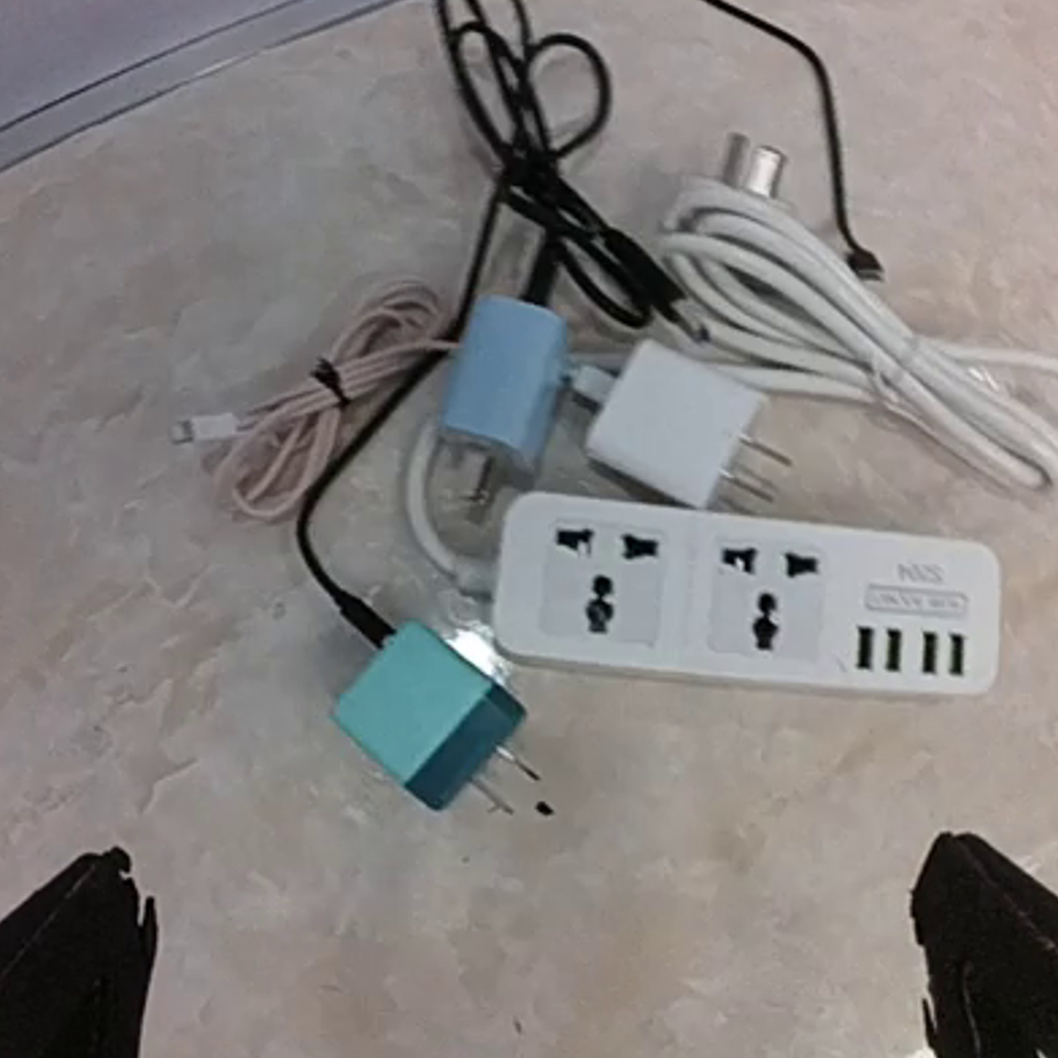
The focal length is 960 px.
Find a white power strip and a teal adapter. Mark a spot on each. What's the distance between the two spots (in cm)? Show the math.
White power strip: at (605, 584), depth ≈ 27.4 cm
Teal adapter: at (425, 711), depth ≈ 26.6 cm
Difference across the image ≈ 6.3 cm
Depth difference = 27.4 − 26.6 = 0.8 cm
Straight-line distance = √(difference across the image² + depth difference²) = √(6.3² + 0.8²) = 6.4 cm
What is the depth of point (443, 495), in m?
0.313
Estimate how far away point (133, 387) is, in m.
0.324
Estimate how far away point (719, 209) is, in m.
0.302
